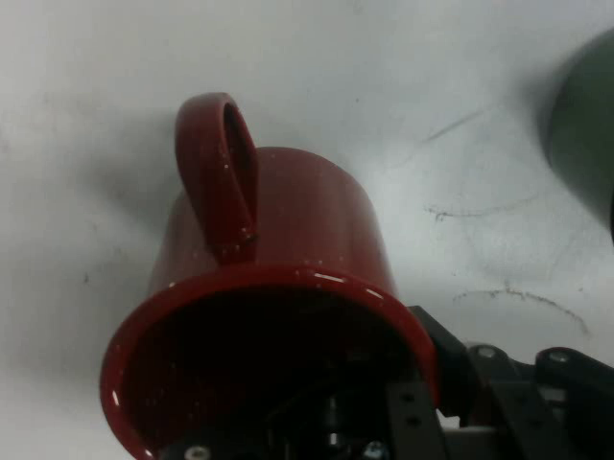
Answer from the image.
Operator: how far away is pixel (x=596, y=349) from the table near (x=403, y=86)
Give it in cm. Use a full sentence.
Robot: A string stretched from the table near (x=403, y=86) to pixel (x=596, y=349) would measure 16.0 centimeters.
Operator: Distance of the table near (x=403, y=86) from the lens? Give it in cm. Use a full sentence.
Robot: By my estimate, the table near (x=403, y=86) is 23.1 centimeters from the camera.
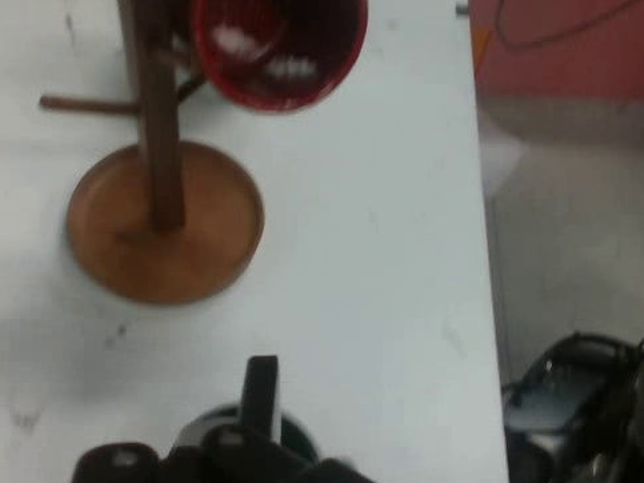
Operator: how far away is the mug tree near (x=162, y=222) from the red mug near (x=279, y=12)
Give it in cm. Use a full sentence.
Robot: A string stretched from the red mug near (x=279, y=12) to the mug tree near (x=162, y=222) would measure 18.9 centimeters.
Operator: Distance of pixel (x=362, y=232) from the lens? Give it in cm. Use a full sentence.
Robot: By my estimate, pixel (x=362, y=232) is 65.4 centimeters from the camera.
